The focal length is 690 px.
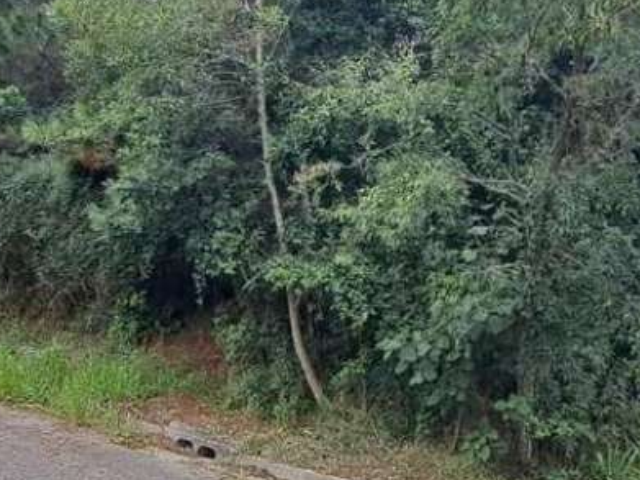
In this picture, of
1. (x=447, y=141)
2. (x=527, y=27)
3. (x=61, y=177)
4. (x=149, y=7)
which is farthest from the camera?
(x=61, y=177)

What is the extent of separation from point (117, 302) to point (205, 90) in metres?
2.89

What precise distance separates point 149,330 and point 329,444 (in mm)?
3330

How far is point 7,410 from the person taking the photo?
6164 millimetres

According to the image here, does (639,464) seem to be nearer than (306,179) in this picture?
Yes

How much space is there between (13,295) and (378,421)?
5621 millimetres

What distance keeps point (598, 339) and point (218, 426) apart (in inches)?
130

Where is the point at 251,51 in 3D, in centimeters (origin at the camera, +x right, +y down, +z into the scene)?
(-66, -184, 679)

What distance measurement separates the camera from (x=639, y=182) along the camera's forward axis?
15.9 feet

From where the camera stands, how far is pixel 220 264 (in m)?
6.57

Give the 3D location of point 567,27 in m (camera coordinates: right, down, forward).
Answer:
(1.62, -1.39, 4.40)

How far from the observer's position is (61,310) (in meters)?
8.70

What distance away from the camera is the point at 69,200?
338 inches

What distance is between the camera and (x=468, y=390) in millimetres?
5306

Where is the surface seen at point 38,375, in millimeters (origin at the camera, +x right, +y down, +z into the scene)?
(-2673, 1298, 6708)

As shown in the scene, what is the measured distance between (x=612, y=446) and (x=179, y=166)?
4613mm

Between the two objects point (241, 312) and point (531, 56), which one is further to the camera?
point (241, 312)

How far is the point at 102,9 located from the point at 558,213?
4.79m

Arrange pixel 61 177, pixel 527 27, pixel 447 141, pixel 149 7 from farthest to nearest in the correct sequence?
pixel 61 177 > pixel 149 7 > pixel 447 141 > pixel 527 27

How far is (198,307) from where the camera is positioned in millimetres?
8158

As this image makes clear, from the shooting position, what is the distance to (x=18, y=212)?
9034 millimetres

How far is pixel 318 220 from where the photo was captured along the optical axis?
6.40m
